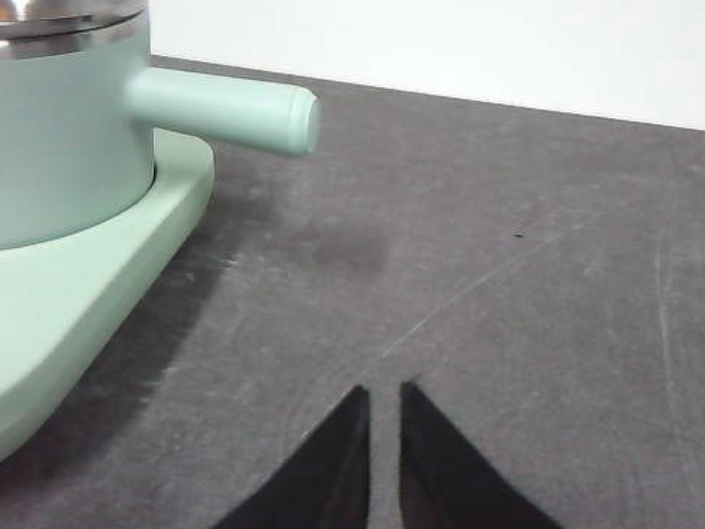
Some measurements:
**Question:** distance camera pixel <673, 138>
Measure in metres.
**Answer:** ~0.67 metres

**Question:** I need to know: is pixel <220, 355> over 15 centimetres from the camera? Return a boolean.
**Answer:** true

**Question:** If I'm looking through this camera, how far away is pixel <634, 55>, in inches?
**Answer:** ~26 inches

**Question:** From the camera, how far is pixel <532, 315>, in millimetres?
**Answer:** ~381 millimetres

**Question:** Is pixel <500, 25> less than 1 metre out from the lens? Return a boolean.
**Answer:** true

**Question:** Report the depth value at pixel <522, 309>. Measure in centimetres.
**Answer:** ~38 centimetres

